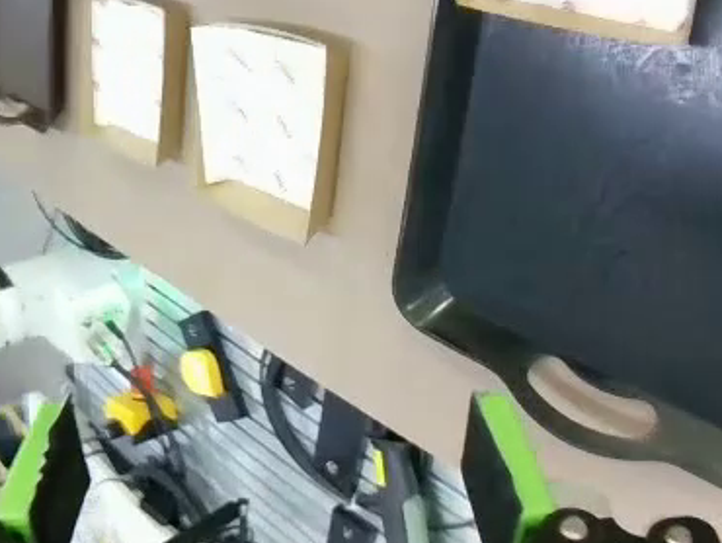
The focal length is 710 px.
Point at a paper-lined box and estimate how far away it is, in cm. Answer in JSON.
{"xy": [270, 84], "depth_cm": 52.6}
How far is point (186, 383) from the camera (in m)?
0.968
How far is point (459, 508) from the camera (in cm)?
64.5
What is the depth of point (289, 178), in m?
0.539
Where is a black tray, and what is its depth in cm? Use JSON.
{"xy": [648, 215], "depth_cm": 33.5}
